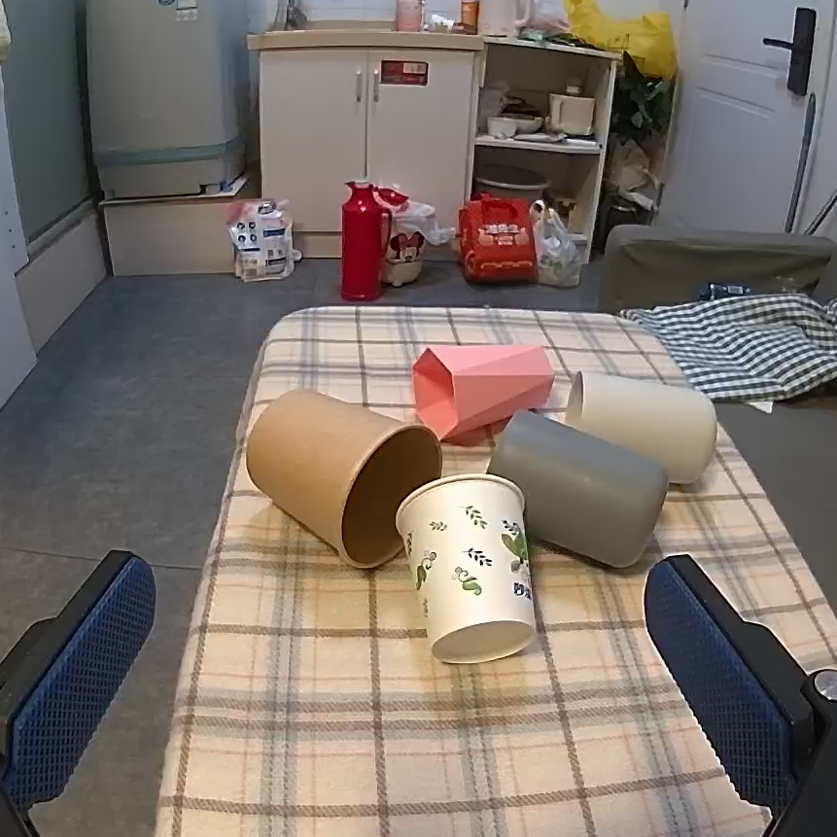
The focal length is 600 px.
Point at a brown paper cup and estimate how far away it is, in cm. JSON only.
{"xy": [345, 474], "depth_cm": 30.0}
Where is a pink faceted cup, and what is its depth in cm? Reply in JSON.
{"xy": [481, 390], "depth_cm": 42.5}
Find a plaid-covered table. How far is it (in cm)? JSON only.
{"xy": [421, 793], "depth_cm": 23.0}
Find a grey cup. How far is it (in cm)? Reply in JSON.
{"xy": [578, 489], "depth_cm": 32.6}
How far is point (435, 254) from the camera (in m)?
2.075
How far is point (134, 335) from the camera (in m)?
1.633
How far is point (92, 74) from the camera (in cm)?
158.4
